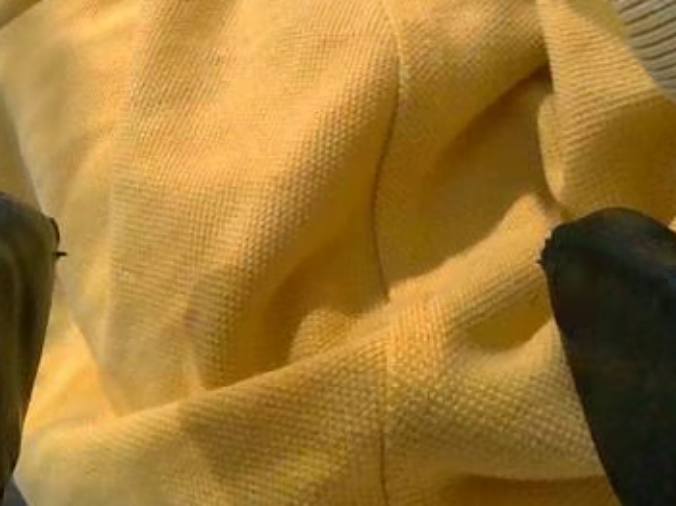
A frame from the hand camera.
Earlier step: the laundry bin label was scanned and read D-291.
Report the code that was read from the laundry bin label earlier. The laundry bin label read D-291.
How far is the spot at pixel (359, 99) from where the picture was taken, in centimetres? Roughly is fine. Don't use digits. twelve centimetres
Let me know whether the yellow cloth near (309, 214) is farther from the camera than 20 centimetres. no
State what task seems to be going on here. The gripper seems to be handling or about to grasp a piece of yellow fabric.
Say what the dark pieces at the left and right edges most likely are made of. Possibly rubber or plastic
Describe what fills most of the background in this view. Rumpled yellow fabric
